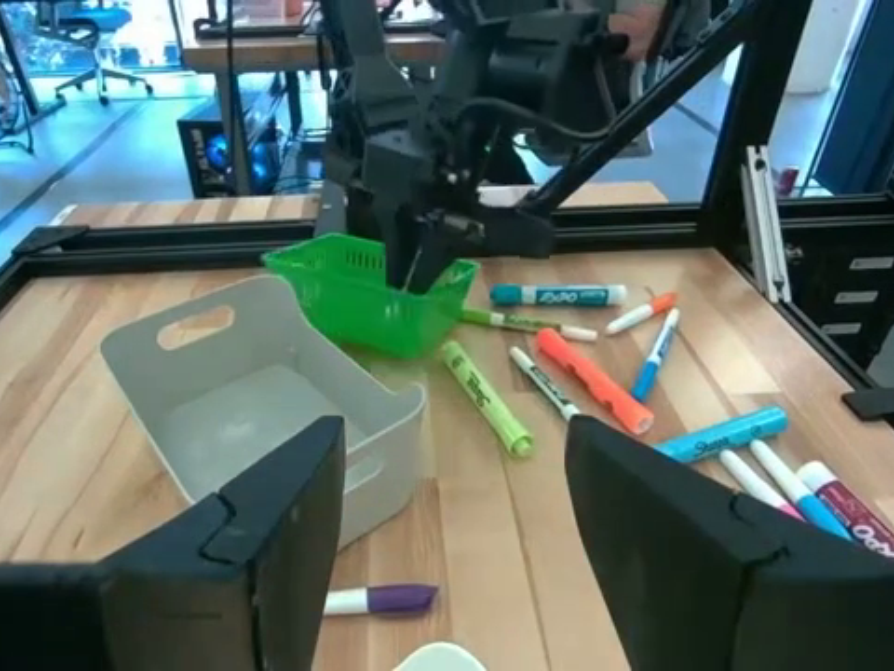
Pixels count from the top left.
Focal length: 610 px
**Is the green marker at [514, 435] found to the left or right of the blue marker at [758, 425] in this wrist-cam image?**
Left.

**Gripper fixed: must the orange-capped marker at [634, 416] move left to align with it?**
Yes.

